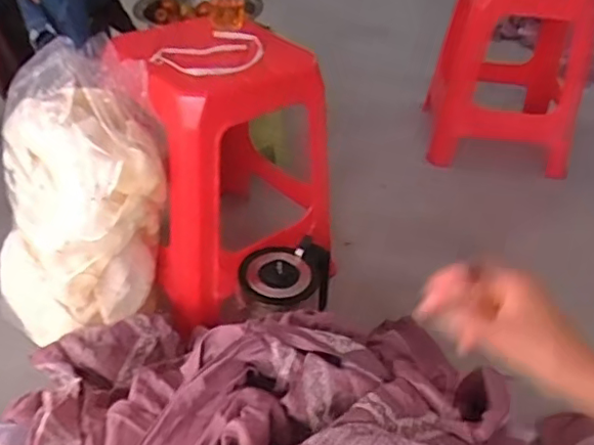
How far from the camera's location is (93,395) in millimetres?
740

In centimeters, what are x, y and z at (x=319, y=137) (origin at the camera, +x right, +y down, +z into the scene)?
(3.7, -14.1, 103.1)

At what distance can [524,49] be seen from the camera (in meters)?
2.36

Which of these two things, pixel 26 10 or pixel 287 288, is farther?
pixel 26 10

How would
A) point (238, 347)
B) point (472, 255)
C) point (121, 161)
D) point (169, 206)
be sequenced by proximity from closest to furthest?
point (238, 347)
point (121, 161)
point (169, 206)
point (472, 255)

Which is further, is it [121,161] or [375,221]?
[375,221]

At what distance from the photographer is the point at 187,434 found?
0.59 metres

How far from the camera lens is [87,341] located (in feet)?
2.89

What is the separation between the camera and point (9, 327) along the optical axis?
100.1 centimetres

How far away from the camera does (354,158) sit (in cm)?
124.3

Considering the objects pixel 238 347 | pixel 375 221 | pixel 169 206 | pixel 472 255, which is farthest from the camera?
pixel 472 255

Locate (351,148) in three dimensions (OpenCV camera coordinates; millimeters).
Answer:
(108, -145, 1225)

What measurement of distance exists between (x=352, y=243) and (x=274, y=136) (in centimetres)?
27.7

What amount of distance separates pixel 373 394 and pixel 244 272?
355 mm

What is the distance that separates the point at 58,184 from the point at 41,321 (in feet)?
0.75

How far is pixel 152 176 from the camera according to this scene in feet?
2.79

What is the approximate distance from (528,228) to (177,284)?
0.83 m

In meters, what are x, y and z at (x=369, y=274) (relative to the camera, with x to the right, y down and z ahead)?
(0.147, 0.106, 1.270)

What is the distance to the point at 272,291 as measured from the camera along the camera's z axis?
87.3 cm

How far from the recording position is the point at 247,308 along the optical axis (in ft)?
2.84

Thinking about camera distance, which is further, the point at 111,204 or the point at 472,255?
the point at 472,255

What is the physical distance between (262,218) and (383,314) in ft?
1.11

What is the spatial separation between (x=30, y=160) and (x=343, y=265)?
2.097 ft
